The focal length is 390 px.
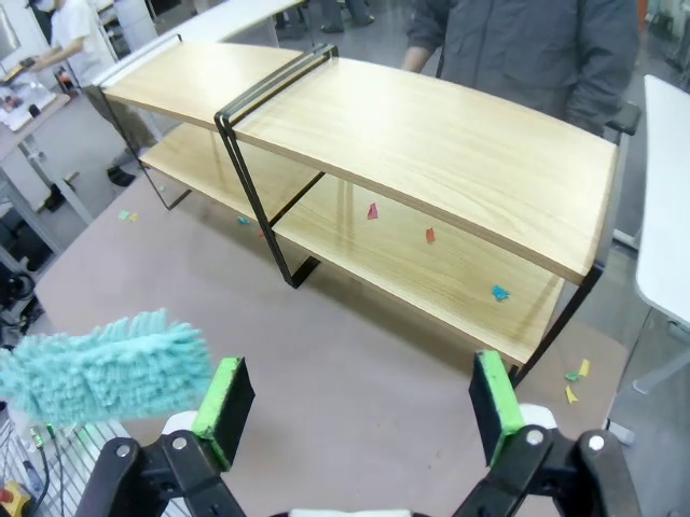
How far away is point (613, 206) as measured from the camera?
272mm

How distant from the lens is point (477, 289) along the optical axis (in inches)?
18.47

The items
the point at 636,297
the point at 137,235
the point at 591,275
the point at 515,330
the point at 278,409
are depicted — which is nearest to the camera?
the point at 591,275

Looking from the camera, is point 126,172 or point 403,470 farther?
point 126,172

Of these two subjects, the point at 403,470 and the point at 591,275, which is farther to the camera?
the point at 403,470

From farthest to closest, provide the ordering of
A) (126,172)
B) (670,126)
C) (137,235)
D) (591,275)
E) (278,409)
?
(126,172) > (670,126) > (137,235) > (278,409) > (591,275)

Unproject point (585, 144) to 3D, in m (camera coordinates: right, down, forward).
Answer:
(0.263, -0.132, 0.356)

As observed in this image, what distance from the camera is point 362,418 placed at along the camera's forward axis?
0.547 meters

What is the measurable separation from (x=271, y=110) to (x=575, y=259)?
36.3 cm

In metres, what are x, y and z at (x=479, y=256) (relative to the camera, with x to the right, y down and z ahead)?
(0.177, -0.012, 0.497)

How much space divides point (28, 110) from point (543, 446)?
2.356m

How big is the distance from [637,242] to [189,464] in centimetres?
214.6

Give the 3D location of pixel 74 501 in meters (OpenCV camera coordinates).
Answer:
(-0.605, 0.527, 0.600)

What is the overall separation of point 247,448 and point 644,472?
1.492m

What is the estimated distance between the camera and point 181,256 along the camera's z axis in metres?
0.771

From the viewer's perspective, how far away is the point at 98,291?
29.44 inches

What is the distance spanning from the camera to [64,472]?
0.638 meters

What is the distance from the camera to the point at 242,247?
76.7cm

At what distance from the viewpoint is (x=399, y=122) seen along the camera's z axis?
1.290 ft

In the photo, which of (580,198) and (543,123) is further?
(543,123)

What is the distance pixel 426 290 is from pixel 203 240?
20.36 inches

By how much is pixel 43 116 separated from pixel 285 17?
2592 millimetres

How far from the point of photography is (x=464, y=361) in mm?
577
